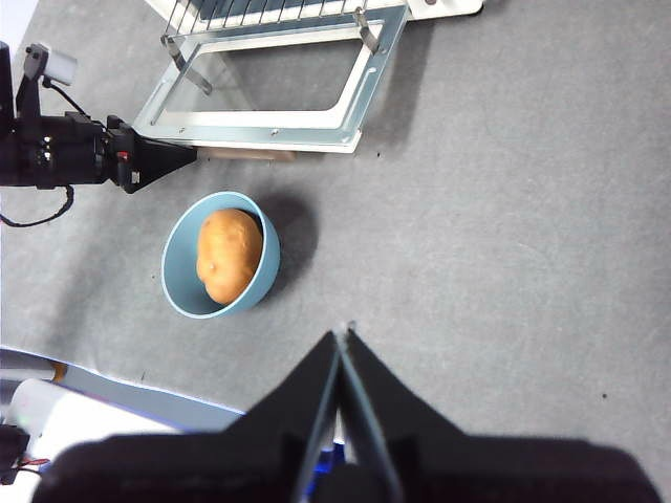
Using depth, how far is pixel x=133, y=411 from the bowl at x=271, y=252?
approx. 24.2 centimeters

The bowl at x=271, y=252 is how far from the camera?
approx. 41.5 centimeters

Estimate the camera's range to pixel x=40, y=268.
approx. 63.2 centimeters

